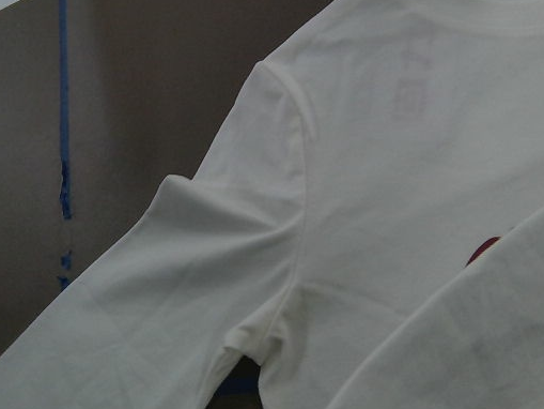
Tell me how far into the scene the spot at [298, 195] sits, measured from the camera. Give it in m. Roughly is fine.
Estimated at 0.33 meters.
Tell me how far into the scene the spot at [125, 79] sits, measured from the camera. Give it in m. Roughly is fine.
Estimated at 0.41 meters.
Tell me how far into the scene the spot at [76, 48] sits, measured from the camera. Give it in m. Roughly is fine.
Estimated at 0.45 meters.
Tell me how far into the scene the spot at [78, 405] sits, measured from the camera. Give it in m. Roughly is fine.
Estimated at 0.35 meters.
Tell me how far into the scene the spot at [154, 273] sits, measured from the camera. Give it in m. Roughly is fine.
Estimated at 0.35 meters.
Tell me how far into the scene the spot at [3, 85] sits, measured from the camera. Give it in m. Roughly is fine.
Estimated at 0.47 meters.
